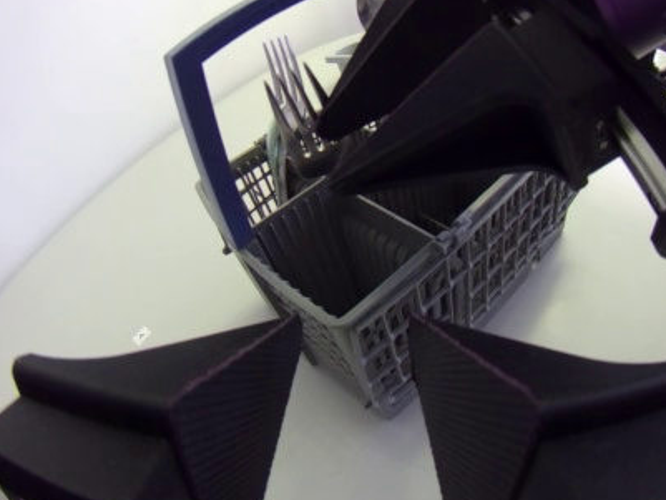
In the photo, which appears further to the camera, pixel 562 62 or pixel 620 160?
pixel 620 160

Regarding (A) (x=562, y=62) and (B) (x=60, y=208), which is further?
(B) (x=60, y=208)

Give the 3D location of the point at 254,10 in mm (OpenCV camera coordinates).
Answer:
(-31, -90, 120)

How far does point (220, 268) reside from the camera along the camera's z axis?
0.346m

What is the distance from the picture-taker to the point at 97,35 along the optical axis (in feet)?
1.551

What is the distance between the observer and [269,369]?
83mm

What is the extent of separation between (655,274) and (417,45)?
25.6 cm

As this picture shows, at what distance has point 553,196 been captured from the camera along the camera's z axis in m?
0.210

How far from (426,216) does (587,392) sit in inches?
8.21

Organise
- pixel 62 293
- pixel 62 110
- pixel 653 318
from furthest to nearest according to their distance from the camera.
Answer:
pixel 62 110 > pixel 62 293 > pixel 653 318

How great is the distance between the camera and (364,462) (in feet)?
0.640

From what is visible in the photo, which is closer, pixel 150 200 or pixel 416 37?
pixel 416 37

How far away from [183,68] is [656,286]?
12.80 inches

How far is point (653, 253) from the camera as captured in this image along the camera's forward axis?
8.82 inches

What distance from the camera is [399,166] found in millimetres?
114

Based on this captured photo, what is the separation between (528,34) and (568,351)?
0.207 meters

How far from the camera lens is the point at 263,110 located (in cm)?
59.9

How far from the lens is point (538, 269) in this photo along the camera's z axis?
0.831 ft

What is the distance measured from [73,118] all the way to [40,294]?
29.9 cm

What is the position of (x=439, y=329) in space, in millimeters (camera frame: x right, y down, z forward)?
(27, 20, 91)

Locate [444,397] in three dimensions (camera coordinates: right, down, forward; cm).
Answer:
(2.5, 3.5, 8.0)

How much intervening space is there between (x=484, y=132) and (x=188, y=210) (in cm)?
39.8

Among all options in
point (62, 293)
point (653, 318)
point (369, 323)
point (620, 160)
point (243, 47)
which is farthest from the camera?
point (243, 47)
